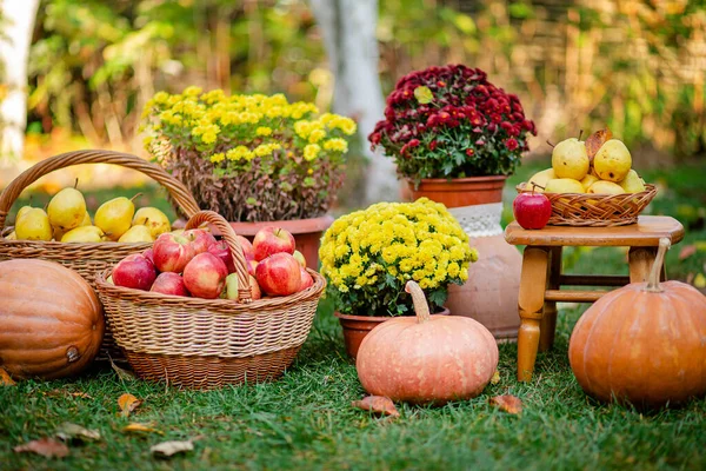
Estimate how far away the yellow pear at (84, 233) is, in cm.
315.4
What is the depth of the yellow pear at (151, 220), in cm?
335.9
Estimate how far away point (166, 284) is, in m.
2.707
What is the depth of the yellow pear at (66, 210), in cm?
318.9
